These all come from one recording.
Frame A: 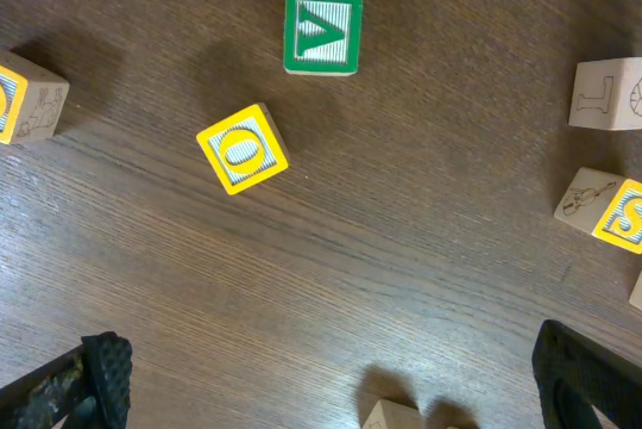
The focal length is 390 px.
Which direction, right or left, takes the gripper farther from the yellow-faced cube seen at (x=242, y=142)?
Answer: right
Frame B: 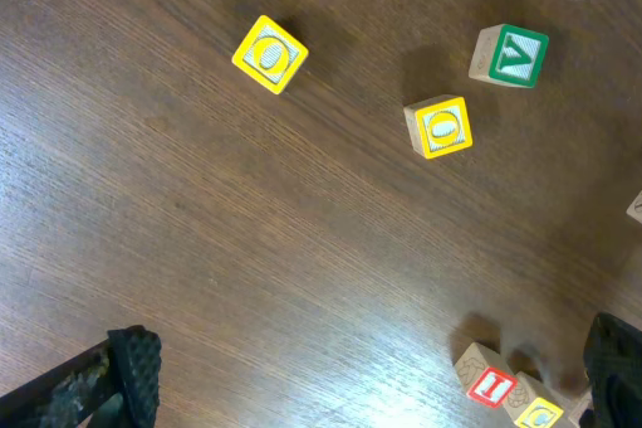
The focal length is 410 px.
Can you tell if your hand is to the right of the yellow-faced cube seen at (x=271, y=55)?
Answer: Yep
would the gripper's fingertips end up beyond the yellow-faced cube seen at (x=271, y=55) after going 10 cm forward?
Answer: Nope
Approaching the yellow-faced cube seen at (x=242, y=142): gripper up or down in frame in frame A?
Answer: up
